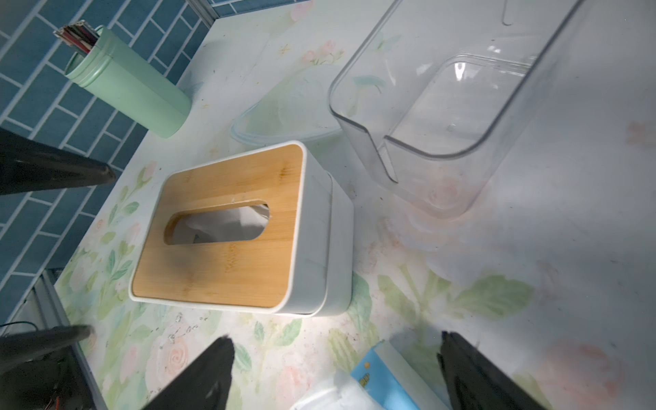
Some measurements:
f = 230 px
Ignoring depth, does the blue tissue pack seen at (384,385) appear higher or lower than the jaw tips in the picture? lower
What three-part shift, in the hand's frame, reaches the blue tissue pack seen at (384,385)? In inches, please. right by 1.3 / down by 2.4 / forward by 0.7
